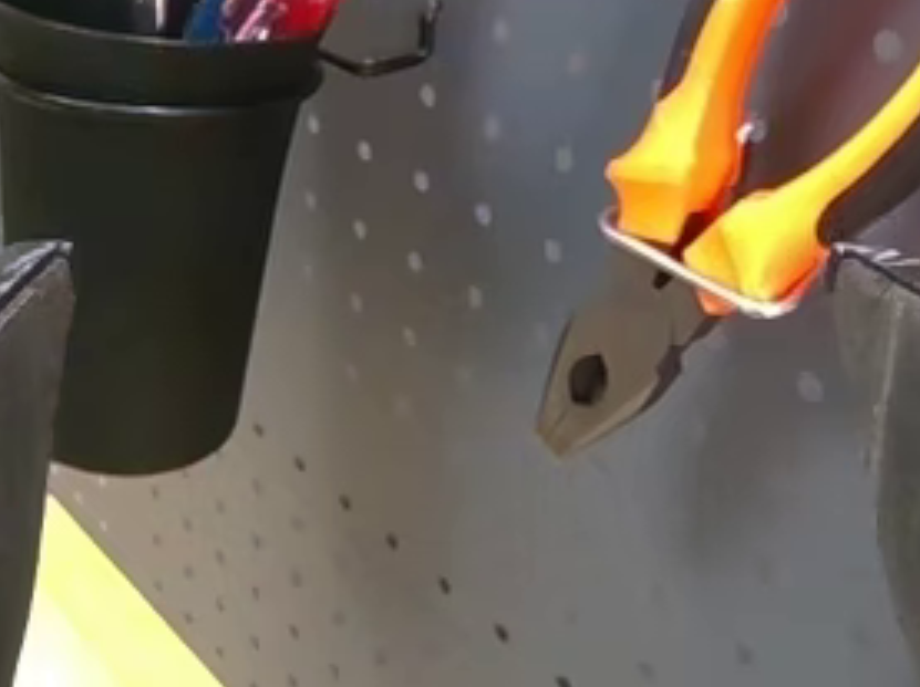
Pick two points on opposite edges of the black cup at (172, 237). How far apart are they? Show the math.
Actual span: about 12.0 cm
Opposite edges: (144, 12), (200, 459)
Apparent span = sqrt((200 - 144)^2 + (459 - 12)^2) = 450 px
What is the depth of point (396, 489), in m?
0.402
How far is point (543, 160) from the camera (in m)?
0.322
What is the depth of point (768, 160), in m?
0.269
